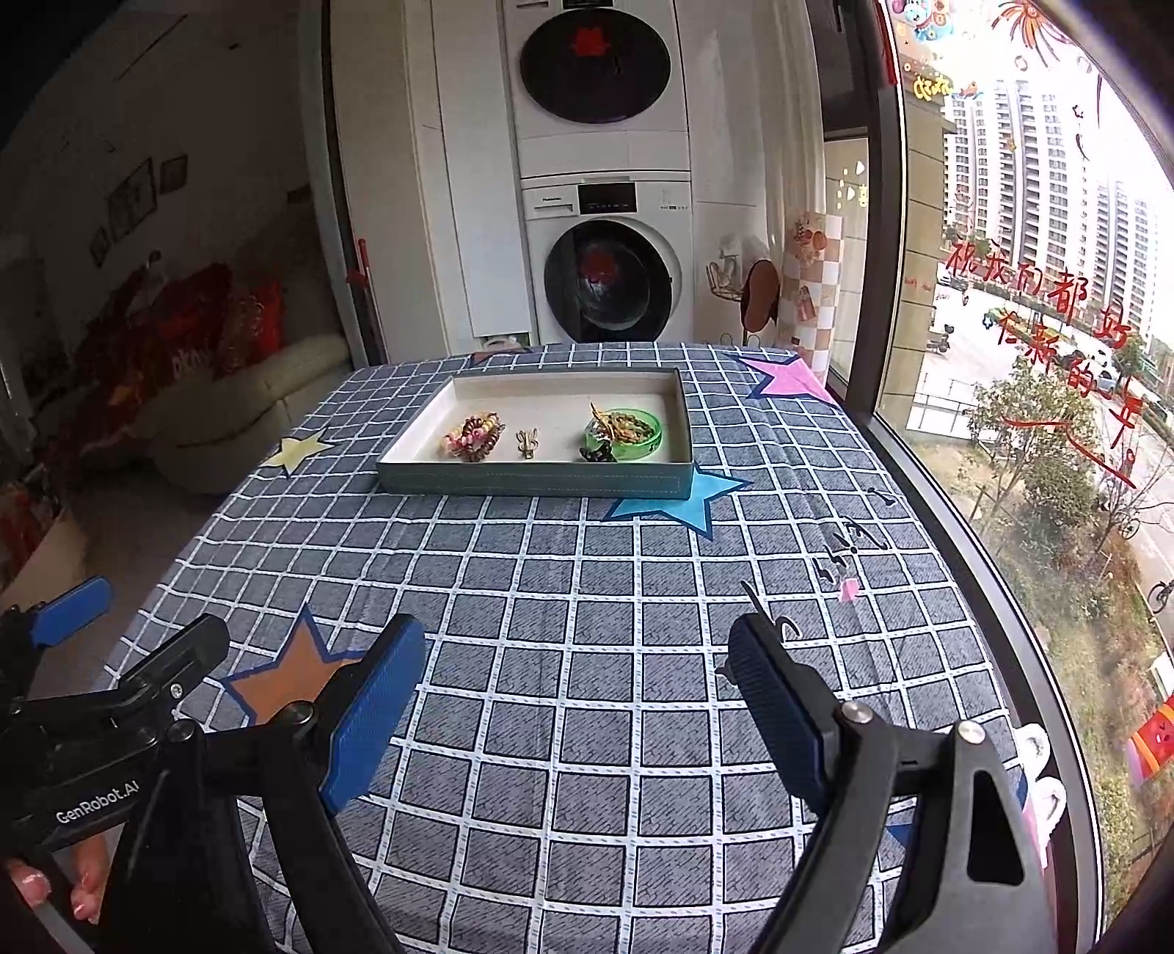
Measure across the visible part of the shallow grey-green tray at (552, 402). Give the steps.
Physical span ≈ 30.6 cm
Edges: (402, 430), (689, 434)
Span in pixels = √((689 − 402)² + (434 − 430)²) = 287 px
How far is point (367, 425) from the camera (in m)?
0.556
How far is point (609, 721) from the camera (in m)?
0.232
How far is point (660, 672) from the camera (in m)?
0.254
